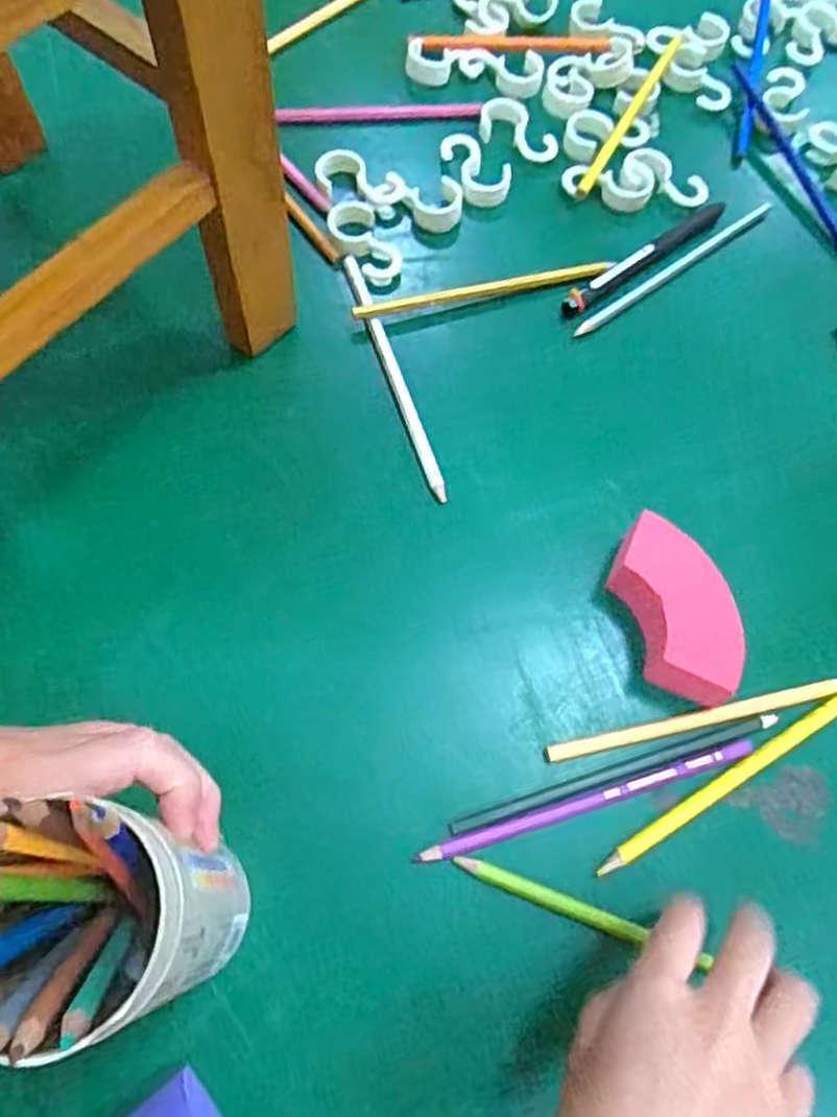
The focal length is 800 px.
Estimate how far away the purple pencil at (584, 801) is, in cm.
37.9
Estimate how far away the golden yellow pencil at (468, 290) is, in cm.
48.8
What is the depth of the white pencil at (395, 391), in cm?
46.6
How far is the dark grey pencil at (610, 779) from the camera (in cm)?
38.5
